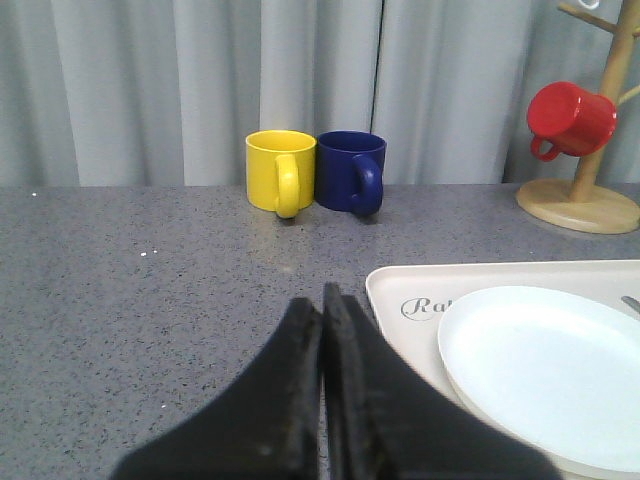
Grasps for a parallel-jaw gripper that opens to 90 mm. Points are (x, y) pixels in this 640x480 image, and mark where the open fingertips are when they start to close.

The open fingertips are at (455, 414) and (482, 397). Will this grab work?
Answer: Yes

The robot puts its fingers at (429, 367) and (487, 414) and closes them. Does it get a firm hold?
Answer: No

